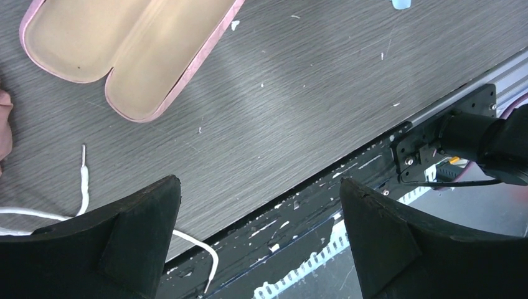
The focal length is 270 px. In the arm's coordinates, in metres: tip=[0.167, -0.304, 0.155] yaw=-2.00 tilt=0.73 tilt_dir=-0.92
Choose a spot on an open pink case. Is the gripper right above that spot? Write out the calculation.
Open pink case: pixel (124, 50)
Spot straight below the gripper: (208, 138)
Error right in the image ≈ -0.068 m
Error up in the image ≈ 0.081 m
Image right, in the arm's axes = (cos(yaw), sin(yaw)) = (cos(-2.00), sin(-2.00)) = (-0.416, -0.909)
Image up, in the arm's axes = (-sin(yaw), cos(yaw)) = (0.909, -0.416)
Move = error right · image right + error up · image up = -0.068 · (-0.416, -0.909) + 0.081 · (0.909, -0.416) = (0.102, 0.028) m
New position = tip + move = (0.167, -0.304) + (0.102, 0.028) = (0.269, -0.276) m
Length of the move = √(0.102² + 0.028²) = 0.106 m
Lined up (within 0.02 m)? 0.106 ≥ 0.02, so no
